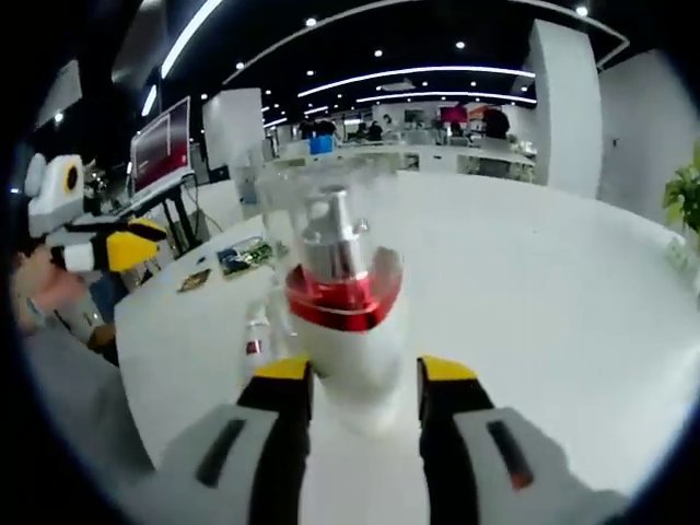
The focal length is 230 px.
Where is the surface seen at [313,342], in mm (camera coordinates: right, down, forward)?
(-19, 34, 84)

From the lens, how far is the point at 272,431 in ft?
0.16

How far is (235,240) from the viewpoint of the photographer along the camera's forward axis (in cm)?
48.1

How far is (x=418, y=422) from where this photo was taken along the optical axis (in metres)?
0.13

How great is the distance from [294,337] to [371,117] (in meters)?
5.98

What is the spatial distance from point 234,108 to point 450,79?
495.6 centimetres

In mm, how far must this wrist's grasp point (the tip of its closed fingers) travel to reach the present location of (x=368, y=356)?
51

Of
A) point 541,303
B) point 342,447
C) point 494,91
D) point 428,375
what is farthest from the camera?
point 494,91

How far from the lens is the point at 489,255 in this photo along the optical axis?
1.027 ft

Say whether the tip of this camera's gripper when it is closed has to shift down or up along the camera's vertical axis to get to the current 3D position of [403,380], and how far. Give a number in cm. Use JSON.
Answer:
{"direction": "down", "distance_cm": 4.6}

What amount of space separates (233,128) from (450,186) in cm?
481.6

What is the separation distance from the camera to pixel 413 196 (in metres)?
0.61

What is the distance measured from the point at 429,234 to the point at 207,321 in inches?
14.84

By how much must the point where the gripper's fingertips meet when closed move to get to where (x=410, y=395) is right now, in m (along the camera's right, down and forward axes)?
(0.027, 0.053, 0.025)

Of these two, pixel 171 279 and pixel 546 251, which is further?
pixel 171 279

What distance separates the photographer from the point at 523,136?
12.057 feet

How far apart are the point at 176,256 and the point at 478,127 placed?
4884mm

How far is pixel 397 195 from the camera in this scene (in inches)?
25.02

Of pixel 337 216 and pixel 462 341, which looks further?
pixel 462 341

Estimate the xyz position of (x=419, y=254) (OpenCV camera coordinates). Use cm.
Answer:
(8.6, -0.4, 33.8)

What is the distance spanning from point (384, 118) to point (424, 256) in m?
5.77

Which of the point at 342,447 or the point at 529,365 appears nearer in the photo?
the point at 342,447

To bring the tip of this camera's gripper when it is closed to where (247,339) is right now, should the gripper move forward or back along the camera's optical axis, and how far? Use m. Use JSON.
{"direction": "forward", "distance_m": 0.055}

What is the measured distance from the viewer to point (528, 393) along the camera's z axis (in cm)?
12.6

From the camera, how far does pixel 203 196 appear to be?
1636mm

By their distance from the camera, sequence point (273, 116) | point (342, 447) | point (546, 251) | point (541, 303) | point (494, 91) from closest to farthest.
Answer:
point (342, 447), point (541, 303), point (546, 251), point (494, 91), point (273, 116)

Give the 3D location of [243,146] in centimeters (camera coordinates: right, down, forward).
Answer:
(-246.4, -230.4, 390.8)
